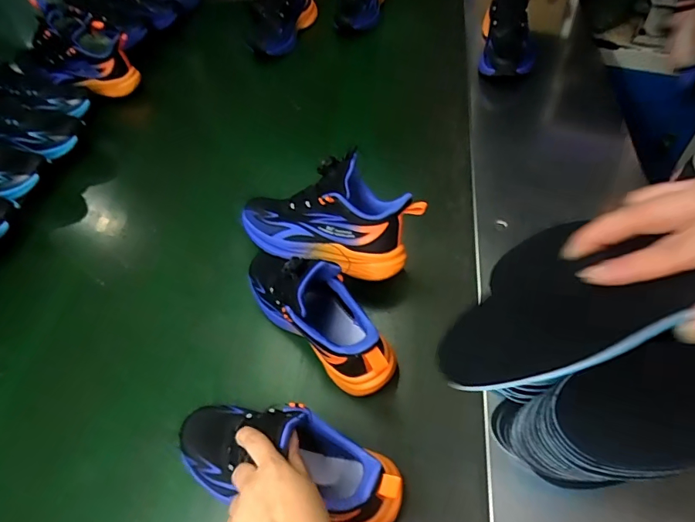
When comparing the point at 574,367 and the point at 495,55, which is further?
the point at 495,55

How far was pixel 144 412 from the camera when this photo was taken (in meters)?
0.543

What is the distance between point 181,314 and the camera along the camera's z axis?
0.634m

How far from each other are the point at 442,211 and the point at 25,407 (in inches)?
25.00

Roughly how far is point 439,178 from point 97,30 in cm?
87.2

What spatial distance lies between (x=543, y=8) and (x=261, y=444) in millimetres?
1156

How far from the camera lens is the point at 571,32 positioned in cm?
109.9

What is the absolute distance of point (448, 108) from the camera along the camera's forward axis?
0.831 m

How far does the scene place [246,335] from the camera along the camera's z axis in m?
0.615

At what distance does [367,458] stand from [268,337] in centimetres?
26.5

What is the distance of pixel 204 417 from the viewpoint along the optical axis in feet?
1.600

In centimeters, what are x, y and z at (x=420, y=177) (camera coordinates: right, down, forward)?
(11.8, -13.4, 71.5)

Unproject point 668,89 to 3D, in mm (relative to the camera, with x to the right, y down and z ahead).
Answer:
(798, -427, 1101)

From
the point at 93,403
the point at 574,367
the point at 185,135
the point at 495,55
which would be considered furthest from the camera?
the point at 185,135

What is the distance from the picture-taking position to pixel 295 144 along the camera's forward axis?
0.896m

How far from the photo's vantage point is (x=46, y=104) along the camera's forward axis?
909 millimetres

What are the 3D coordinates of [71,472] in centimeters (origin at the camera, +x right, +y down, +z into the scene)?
(-32.6, 24.9, 52.2)

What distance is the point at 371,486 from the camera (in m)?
0.366

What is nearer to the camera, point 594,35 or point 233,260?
point 233,260

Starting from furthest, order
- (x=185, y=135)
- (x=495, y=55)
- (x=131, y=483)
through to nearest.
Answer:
(x=185, y=135), (x=495, y=55), (x=131, y=483)

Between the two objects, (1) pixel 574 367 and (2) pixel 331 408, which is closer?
(1) pixel 574 367

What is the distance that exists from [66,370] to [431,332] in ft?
1.612

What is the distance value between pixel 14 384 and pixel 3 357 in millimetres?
68
